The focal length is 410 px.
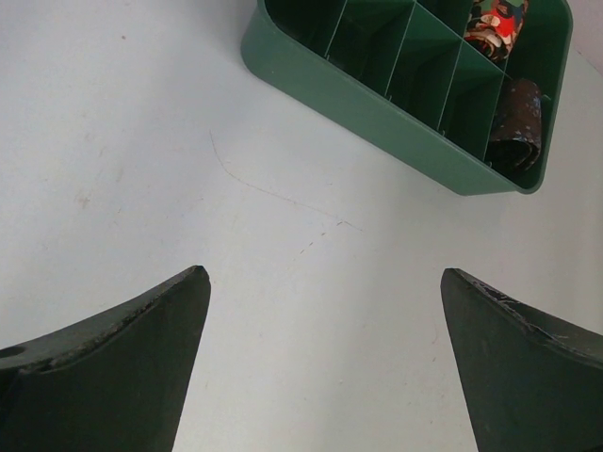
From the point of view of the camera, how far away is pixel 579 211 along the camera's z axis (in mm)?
530

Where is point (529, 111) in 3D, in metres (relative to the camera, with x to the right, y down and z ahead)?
(0.217, -0.109, 0.369)

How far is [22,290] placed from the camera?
0.917 feet

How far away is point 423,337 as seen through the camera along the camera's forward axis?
0.407m

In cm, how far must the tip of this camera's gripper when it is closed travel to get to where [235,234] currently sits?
20.0

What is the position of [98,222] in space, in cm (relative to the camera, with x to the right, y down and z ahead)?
(-14.6, -0.2, 30.1)

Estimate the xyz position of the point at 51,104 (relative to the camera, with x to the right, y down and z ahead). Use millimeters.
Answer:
(-176, -85, 296)

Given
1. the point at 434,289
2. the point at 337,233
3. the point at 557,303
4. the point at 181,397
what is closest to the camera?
the point at 181,397

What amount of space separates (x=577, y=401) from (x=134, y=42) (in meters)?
0.355

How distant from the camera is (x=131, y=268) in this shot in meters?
0.307

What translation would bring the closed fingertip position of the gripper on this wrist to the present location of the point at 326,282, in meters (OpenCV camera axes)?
(0.016, 0.033, 0.220)

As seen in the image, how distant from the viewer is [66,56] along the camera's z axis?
0.302 meters

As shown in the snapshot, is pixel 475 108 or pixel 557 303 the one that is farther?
pixel 557 303

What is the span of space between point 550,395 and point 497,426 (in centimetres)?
3.1

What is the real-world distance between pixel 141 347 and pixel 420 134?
0.971ft

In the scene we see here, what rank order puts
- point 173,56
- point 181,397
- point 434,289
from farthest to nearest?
point 434,289 > point 173,56 > point 181,397

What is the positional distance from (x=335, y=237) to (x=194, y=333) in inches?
9.86

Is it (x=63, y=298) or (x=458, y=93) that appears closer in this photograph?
(x=63, y=298)

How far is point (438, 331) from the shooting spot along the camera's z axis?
415 mm

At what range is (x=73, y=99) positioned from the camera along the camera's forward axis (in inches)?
11.86

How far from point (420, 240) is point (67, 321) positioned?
1.040 ft

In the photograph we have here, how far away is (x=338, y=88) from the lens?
12.58 inches

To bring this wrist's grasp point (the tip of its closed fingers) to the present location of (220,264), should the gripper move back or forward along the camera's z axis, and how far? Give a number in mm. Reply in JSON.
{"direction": "forward", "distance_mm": 183}

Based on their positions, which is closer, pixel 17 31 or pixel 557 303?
pixel 17 31

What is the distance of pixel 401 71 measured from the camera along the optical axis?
418 millimetres

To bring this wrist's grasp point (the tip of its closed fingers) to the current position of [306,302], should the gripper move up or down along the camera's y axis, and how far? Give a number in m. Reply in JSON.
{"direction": "down", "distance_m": 0.050}

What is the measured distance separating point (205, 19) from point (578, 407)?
36.9 cm
